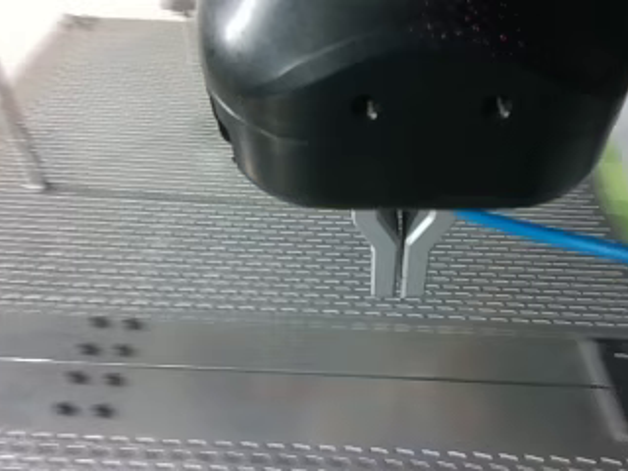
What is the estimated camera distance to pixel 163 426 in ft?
1.559

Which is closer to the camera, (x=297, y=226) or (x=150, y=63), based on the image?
(x=297, y=226)

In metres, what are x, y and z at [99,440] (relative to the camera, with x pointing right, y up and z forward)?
(-0.165, -0.158, 0.467)

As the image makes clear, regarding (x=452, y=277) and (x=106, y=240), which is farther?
(x=106, y=240)

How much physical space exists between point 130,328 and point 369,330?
8.54 inches

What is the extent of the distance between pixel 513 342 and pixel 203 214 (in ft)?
1.170

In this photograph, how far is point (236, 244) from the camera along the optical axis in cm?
63.6

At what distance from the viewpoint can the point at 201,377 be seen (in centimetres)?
50.9

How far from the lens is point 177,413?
484mm

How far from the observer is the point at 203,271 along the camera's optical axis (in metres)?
0.606

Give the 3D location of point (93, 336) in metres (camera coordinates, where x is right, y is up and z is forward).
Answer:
(-0.196, -0.090, 0.544)

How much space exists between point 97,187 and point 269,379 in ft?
1.124

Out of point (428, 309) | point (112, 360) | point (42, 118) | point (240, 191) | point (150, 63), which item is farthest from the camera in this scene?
point (150, 63)

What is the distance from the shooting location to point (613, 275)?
59.8 cm

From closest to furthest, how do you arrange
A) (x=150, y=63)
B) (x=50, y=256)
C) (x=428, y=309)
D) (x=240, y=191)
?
1. (x=428, y=309)
2. (x=50, y=256)
3. (x=240, y=191)
4. (x=150, y=63)

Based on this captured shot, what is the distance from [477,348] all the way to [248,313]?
215 millimetres

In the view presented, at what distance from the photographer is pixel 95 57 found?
3.128ft

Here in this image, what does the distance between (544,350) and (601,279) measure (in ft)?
0.407

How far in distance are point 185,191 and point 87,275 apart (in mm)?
155

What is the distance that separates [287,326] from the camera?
1.805ft

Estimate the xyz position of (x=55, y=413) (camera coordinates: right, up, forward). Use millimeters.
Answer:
(-204, -141, 486)

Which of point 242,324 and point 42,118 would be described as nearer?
point 242,324

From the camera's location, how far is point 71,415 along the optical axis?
48.5 centimetres
